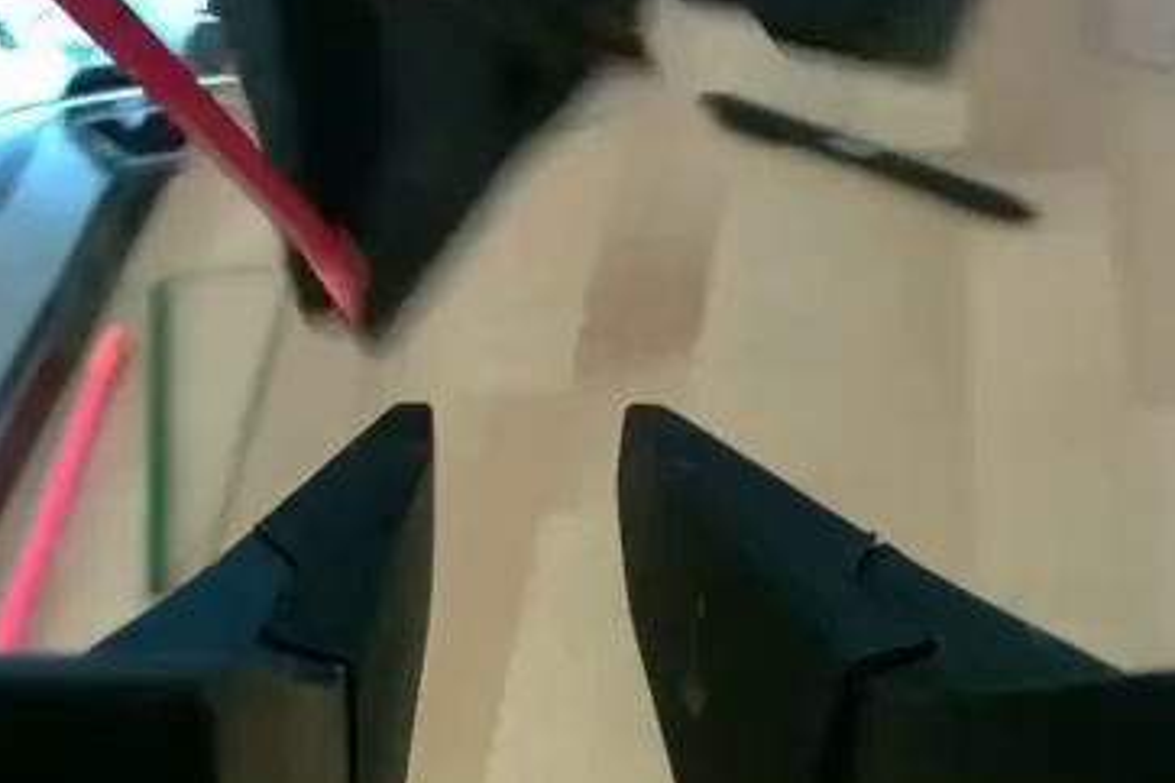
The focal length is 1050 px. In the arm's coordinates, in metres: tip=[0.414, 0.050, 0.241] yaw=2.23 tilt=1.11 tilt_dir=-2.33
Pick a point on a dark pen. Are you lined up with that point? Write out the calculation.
Dark pen: pixel (746, 118)
Where the gripper would land if lowered vertically: below the picture
Error right in the picture ~ 0.060 m
Error up in the picture ~ 0.296 m
Picture right, in the arm's axes = (cos(yaw), sin(yaw)) = (cos(2.23), sin(2.23)) = (-0.612, 0.790)
Picture up, in the arm's axes = (-sin(yaw), cos(yaw)) = (-0.790, -0.612)
Move = error right * picture right + error up * picture up = 0.060 * (-0.612, 0.790) + 0.296 * (-0.790, -0.612) = (-0.271, -0.134) m
Target = tip + move = (0.414, 0.050) + (-0.271, -0.134) = (0.143, -0.084) m
Length of the move = sqrt((-0.271)**2 + (-0.134)**2) = 0.302 m
Lined up (within 0.02 m)? 0.302 >= 0.02, so no
